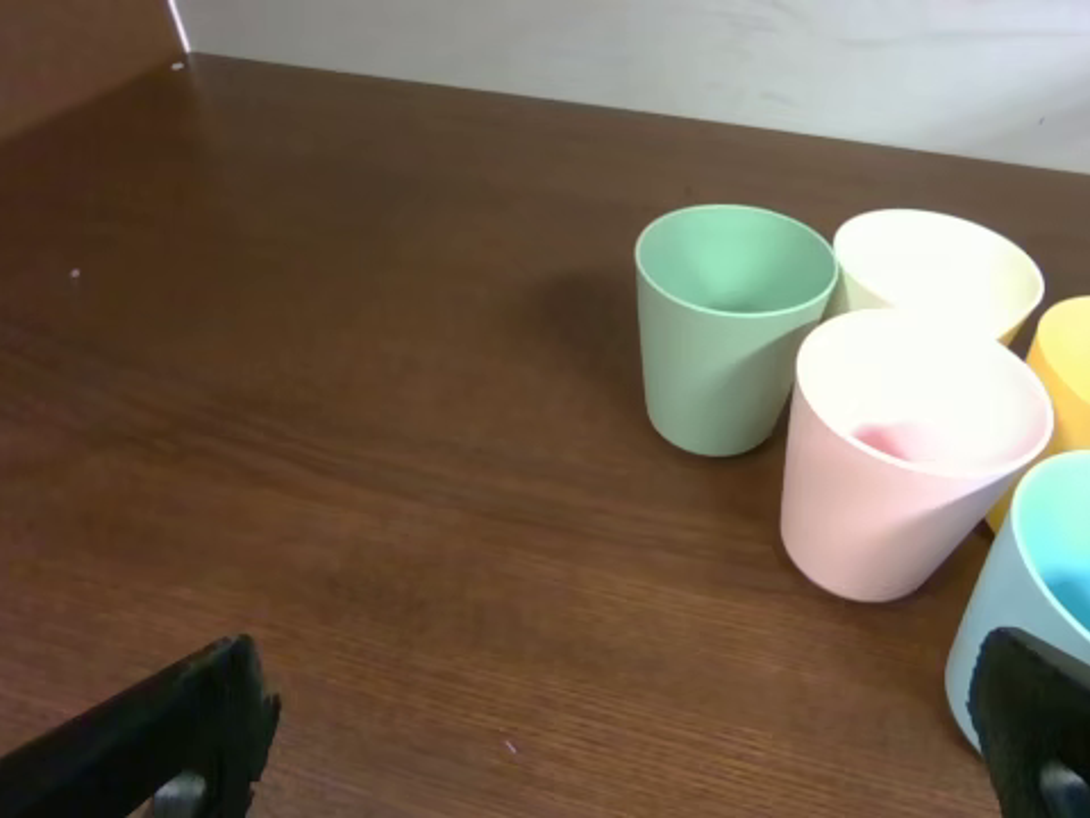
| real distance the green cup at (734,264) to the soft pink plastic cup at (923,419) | 100 mm |
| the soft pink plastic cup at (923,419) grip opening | 98 mm |
